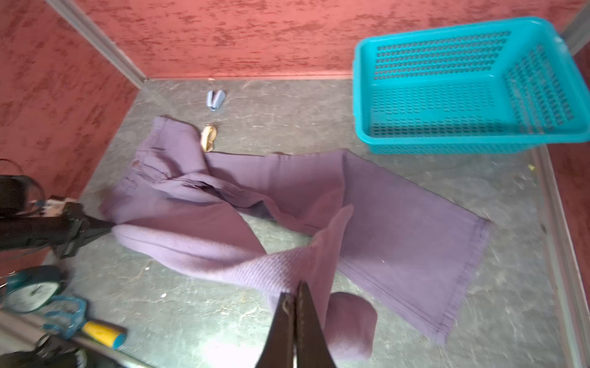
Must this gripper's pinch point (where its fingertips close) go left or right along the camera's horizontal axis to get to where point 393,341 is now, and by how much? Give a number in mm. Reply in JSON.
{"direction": "right", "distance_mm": 173}

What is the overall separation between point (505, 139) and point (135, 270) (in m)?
0.778

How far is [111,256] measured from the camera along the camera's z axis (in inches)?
20.42

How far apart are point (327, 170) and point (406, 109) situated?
237 mm

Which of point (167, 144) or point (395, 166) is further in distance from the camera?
point (167, 144)

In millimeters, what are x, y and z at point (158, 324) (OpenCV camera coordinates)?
(-280, 287, 434)

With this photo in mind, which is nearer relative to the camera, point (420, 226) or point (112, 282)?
point (420, 226)

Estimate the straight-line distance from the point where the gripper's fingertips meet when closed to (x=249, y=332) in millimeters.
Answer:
384

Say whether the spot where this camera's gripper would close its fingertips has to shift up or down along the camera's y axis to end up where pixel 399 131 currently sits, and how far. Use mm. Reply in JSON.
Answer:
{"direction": "up", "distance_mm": 154}

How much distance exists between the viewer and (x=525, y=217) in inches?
14.80

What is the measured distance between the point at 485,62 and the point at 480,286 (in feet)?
1.462

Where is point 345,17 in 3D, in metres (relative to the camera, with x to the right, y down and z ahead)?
(0.122, -0.341, 0.466)

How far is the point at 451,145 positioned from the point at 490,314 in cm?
26.9

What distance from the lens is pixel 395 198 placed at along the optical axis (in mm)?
433

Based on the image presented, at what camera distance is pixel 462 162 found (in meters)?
0.432

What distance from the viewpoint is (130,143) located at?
2.161 ft

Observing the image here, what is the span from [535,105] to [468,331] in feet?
1.314

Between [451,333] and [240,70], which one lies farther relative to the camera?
[240,70]

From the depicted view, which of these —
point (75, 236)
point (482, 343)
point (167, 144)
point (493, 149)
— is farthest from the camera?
point (167, 144)

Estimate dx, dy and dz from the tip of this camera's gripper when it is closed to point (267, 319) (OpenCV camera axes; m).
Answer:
(-0.045, 0.202, 0.304)

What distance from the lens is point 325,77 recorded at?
597 millimetres

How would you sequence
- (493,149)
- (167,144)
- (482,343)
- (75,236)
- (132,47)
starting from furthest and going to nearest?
(132,47)
(167,144)
(75,236)
(493,149)
(482,343)

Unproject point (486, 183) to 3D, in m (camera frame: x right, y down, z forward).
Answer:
(0.385, 0.008, 0.409)

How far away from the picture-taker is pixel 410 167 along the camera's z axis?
451 mm

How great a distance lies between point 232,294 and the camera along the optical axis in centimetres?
42.7

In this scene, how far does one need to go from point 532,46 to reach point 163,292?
2.920ft

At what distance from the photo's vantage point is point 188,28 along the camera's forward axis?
581mm
